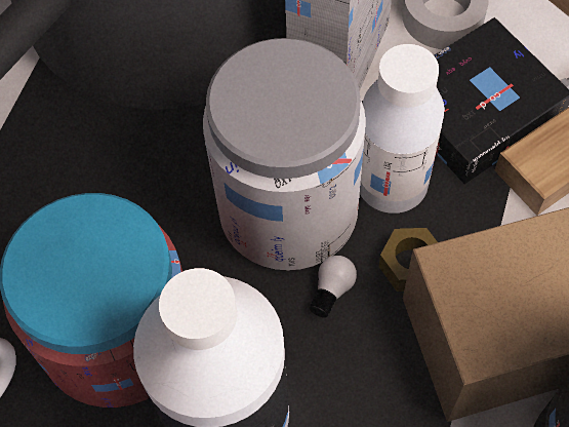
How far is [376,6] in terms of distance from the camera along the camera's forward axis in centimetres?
57.7

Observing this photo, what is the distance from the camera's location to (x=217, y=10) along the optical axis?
1.776 feet

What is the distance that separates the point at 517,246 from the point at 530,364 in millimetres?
63

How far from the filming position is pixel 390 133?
50.3 cm

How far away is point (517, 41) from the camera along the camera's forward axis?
0.600 m

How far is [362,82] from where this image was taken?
0.616 meters

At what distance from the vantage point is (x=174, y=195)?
1.920 feet

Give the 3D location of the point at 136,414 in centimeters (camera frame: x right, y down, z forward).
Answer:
(-8.0, 10.8, 52.4)

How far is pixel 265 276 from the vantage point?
1.834 ft

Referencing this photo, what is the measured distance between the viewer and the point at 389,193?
0.555 meters

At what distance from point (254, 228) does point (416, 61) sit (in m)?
0.122

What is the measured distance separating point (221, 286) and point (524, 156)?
0.253 meters

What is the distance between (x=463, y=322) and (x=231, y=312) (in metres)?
0.143

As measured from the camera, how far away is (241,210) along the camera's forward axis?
1.656 ft

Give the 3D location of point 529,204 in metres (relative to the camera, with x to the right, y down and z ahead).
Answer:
(0.147, -0.005, 0.571)

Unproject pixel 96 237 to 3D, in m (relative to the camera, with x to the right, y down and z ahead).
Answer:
(-0.090, 0.012, 0.467)
